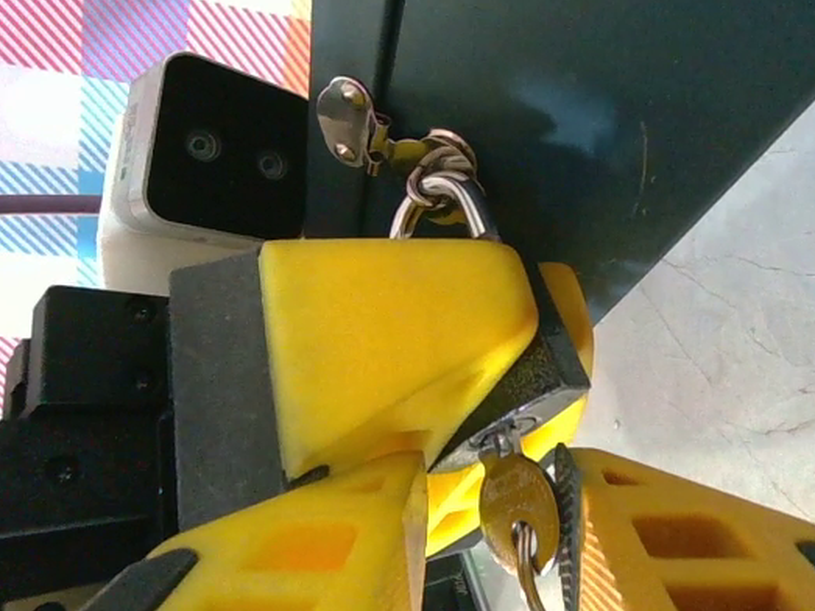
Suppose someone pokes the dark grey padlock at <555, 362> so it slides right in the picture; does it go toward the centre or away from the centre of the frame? away from the centre
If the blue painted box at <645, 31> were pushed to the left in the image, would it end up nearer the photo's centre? yes
